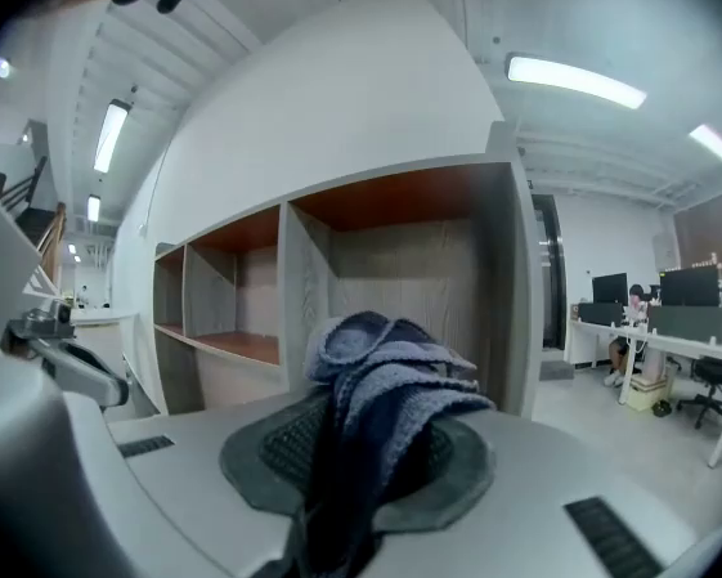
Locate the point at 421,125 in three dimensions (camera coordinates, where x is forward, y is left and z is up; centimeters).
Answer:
(30.1, -11.5, 31.6)

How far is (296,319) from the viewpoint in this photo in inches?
9.30

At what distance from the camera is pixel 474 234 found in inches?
10.32

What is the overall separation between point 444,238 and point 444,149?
0.557ft

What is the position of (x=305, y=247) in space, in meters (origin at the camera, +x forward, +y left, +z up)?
(0.257, 0.075, 0.056)

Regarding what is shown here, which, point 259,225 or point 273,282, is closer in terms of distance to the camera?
point 259,225

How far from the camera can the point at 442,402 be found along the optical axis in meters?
0.066

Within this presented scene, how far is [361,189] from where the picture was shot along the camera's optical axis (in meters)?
0.202

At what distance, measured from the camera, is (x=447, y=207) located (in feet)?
0.775

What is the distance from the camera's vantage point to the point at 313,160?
387 millimetres

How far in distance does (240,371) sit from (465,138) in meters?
0.729

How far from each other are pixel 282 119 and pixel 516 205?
645 mm

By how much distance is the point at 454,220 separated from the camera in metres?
0.272

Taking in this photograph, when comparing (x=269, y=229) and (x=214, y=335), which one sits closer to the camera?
(x=269, y=229)

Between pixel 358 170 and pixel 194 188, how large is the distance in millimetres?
779

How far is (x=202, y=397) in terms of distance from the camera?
1.764 ft

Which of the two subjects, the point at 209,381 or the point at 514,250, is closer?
the point at 514,250

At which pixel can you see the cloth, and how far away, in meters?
(373, 411), 0.078 meters
